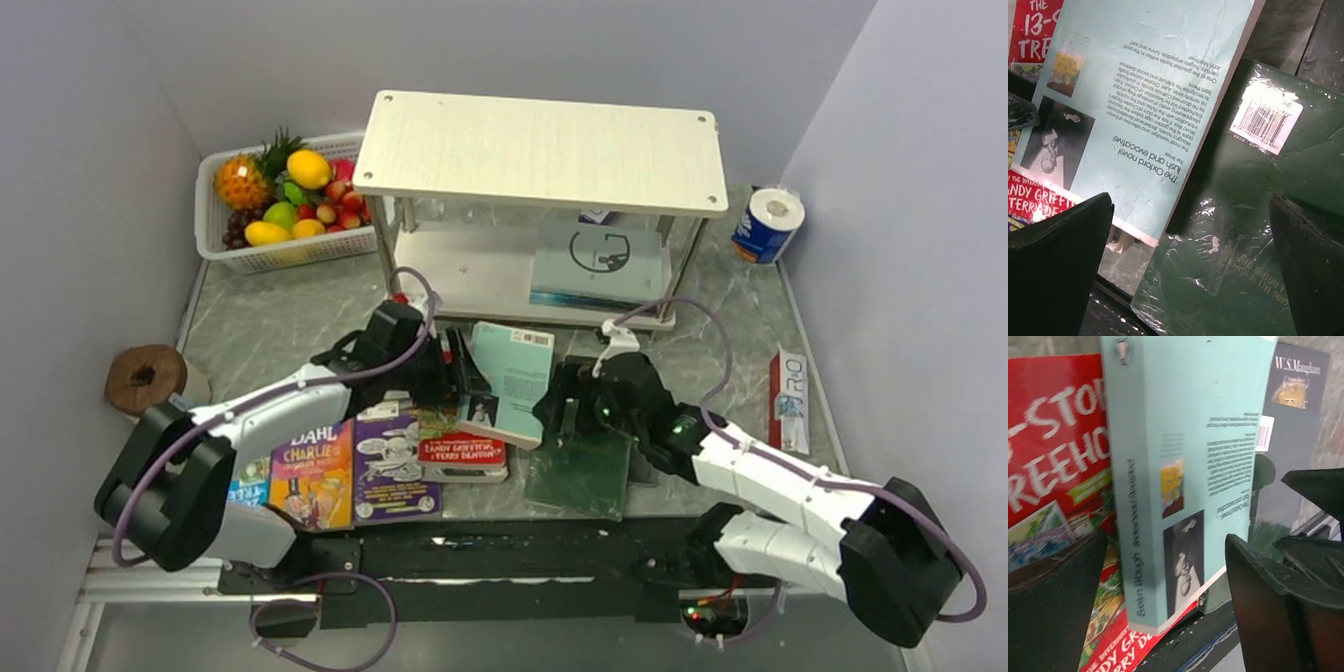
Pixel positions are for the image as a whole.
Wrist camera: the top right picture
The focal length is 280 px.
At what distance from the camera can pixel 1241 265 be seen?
177 mm

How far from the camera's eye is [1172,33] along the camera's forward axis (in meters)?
0.168

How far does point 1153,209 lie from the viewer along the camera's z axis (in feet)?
0.604

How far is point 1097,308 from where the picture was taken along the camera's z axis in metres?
0.307

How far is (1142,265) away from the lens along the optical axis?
0.883 feet

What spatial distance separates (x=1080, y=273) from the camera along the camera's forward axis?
0.114 meters

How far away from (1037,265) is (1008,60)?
0.237 m

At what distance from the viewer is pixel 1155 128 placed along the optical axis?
179 mm

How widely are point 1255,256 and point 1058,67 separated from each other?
0.611 ft

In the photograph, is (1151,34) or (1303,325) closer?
(1303,325)

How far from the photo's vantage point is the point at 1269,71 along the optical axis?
15.9cm

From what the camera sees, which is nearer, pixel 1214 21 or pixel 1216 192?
pixel 1214 21

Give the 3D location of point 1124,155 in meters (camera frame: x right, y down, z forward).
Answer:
(-0.034, -0.009, 0.188)

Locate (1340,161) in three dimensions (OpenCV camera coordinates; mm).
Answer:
(89, -3, 142)

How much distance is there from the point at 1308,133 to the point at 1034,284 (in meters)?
0.144

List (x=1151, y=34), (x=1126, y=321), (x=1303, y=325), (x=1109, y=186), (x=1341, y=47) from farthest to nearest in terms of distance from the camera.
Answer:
1. (x=1126, y=321)
2. (x=1109, y=186)
3. (x=1151, y=34)
4. (x=1341, y=47)
5. (x=1303, y=325)
